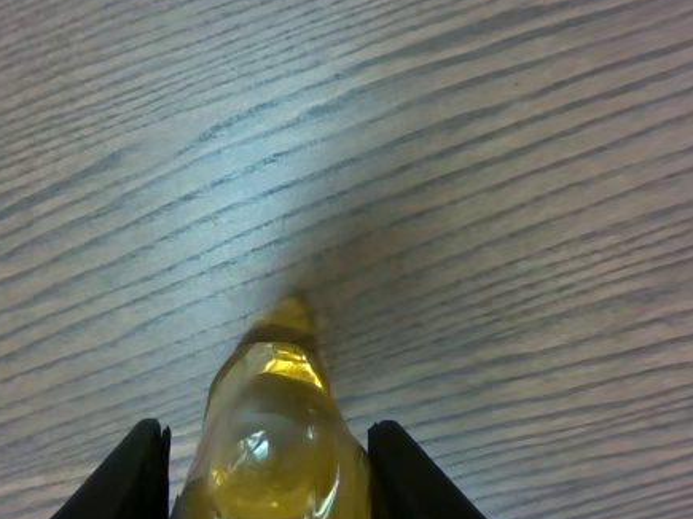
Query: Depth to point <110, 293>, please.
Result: 0.204m.
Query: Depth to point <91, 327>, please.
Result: 0.206m.
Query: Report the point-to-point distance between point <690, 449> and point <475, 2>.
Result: 0.200m.
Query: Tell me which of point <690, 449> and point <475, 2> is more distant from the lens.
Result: Point <690, 449>.
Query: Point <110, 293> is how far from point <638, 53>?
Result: 0.225m.
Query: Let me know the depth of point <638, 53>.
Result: 0.205m.
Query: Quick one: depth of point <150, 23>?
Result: 0.191m.
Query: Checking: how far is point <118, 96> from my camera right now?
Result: 0.194m.
